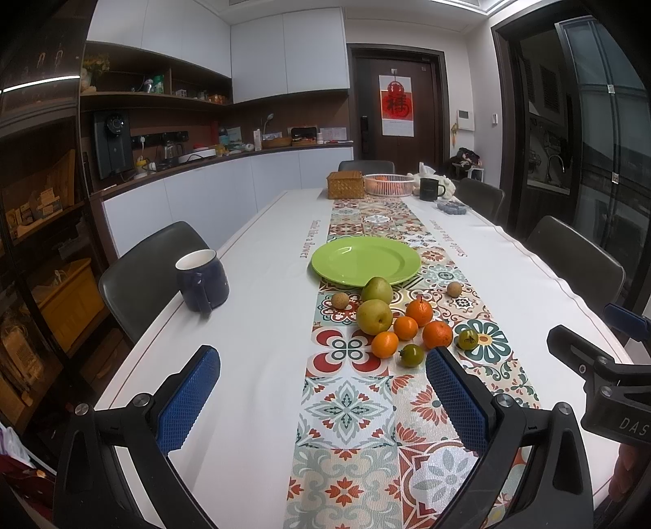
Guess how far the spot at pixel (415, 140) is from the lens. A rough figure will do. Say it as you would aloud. eighty-five inches
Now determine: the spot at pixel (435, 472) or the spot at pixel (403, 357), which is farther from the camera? the spot at pixel (403, 357)
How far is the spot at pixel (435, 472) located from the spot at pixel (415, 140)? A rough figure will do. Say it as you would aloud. one hundred six inches
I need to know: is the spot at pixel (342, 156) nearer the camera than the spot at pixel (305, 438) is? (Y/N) N
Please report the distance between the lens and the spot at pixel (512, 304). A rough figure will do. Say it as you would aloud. fourteen inches
